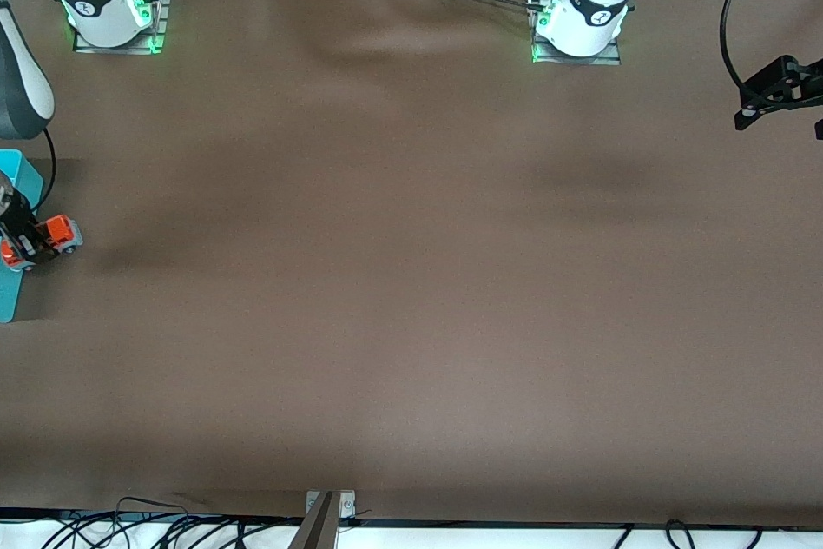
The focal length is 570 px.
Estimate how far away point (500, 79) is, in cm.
122.9
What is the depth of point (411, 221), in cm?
112.2
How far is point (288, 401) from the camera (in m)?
1.014
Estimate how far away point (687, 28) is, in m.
1.274
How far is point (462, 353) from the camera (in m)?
1.041
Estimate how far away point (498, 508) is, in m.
0.960
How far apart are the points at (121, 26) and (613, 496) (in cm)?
132.7
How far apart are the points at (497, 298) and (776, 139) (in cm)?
70.3
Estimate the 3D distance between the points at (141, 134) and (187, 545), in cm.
79.0
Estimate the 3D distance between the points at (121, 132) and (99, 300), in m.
0.361
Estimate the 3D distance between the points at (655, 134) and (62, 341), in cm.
125.3
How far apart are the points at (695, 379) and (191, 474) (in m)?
0.915
